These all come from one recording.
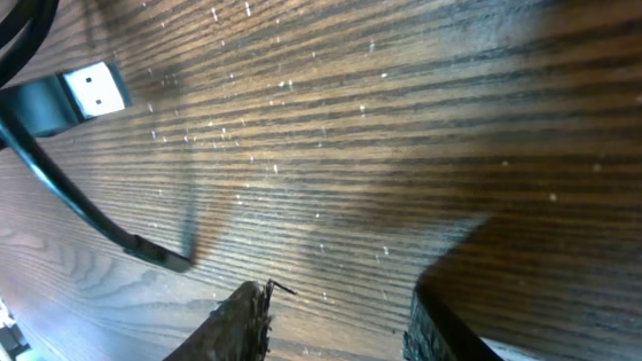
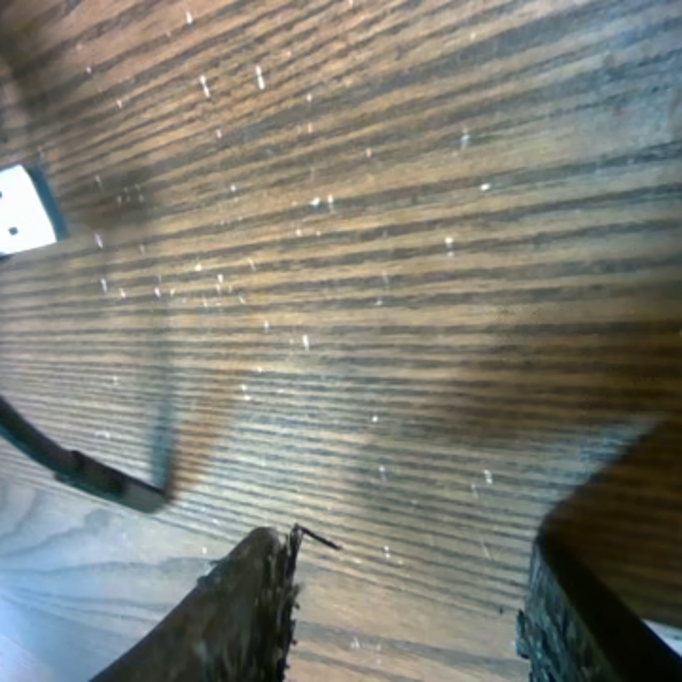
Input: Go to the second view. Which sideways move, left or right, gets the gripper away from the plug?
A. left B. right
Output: B. right
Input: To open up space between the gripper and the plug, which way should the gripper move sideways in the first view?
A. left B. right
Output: B. right
